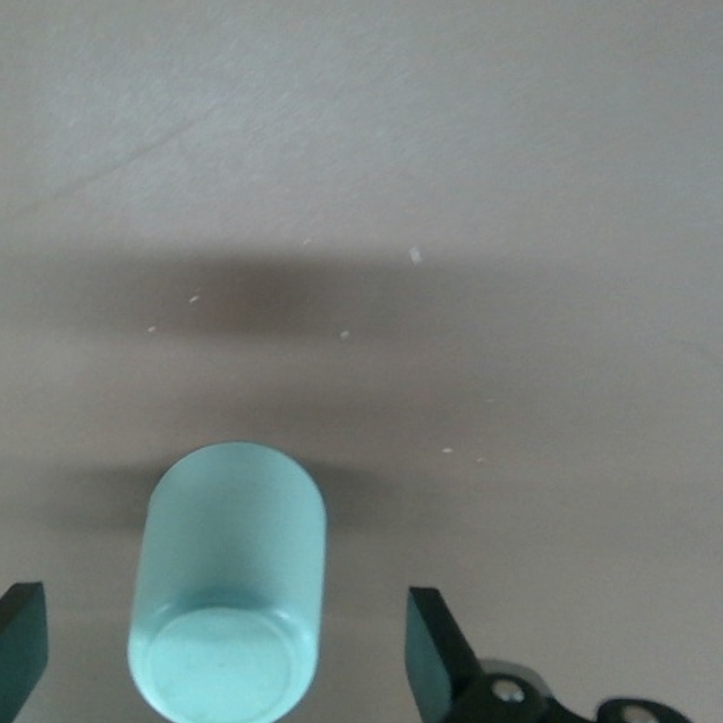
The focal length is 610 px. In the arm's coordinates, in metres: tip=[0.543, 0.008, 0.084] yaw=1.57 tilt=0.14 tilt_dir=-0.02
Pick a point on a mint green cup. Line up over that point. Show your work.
Mint green cup: at (231, 562)
Spot straight below the gripper: (234, 578)
Offset right in the picture ≈ -0.001 m
Offset up in the picture ≈ 0.000 m
Picture right, in the arm's axes = (cos(yaw), sin(yaw)) = (cos(1.57), sin(1.57)) = (0.001, 1.000)
Picture up, in the arm's axes = (-sin(yaw), cos(yaw)) = (-1.000, 0.001)
Move = offset right · picture right + offset up · picture up = -0.001 · (0.001, 1.000) + 0.000 · (-1.000, 0.001) = (0.000, -0.001) m
New position = tip + move = (0.543, 0.008) + (0.000, -0.001) = (0.543, 0.007) m
Length of the move = √(0.000² + (-0.001)²) = 0.001 m
Lined up before the move (within 0.02 m)? 0.001 < 0.02, so yes
